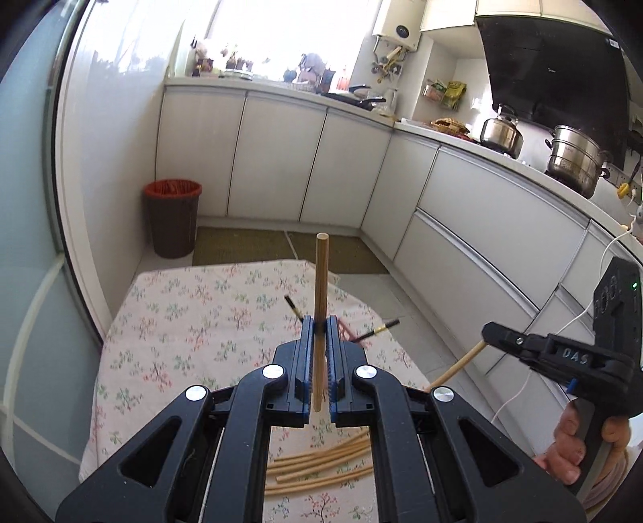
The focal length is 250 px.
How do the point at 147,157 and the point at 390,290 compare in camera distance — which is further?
the point at 390,290

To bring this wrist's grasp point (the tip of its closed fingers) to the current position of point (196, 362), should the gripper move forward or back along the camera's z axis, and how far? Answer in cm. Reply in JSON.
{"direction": "forward", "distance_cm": 23.7}

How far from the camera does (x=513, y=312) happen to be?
2.065 feet

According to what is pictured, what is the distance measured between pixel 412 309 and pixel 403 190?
593 millimetres

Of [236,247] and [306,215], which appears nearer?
[236,247]

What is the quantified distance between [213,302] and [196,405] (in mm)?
484

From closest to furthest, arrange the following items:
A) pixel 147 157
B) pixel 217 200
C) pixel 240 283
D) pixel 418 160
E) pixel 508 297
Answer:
1. pixel 240 283
2. pixel 508 297
3. pixel 147 157
4. pixel 418 160
5. pixel 217 200

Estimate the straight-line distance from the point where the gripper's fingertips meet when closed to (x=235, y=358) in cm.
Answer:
33.9

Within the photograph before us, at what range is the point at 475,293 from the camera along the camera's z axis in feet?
2.594

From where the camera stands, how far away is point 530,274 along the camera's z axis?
577 mm

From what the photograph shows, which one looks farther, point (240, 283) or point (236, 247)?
point (236, 247)

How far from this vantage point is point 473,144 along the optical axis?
741mm

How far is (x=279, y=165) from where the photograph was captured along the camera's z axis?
1168mm

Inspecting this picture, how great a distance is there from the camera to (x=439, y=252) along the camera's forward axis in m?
0.969

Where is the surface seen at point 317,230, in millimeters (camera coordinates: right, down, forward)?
(-24, -195, 1492)

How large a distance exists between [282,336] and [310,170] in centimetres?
98.3

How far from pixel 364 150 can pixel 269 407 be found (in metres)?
1.383

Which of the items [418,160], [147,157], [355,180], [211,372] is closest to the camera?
[211,372]

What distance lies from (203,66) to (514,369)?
85.63 inches

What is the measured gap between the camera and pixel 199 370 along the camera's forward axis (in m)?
0.356

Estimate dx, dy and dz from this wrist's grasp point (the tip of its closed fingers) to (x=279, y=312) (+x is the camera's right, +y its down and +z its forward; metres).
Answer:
(-0.092, 0.074, 0.397)

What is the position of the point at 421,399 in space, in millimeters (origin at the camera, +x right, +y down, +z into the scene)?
(33, 45, 67)

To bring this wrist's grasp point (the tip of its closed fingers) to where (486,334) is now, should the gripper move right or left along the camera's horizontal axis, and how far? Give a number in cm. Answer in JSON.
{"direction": "right", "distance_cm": 14.2}

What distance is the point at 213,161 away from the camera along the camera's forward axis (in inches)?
40.92

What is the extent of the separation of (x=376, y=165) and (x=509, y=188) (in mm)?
820

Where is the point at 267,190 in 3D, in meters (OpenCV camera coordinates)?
(-0.283, -0.374, 1.229)

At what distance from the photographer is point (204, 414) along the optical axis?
0.054 metres
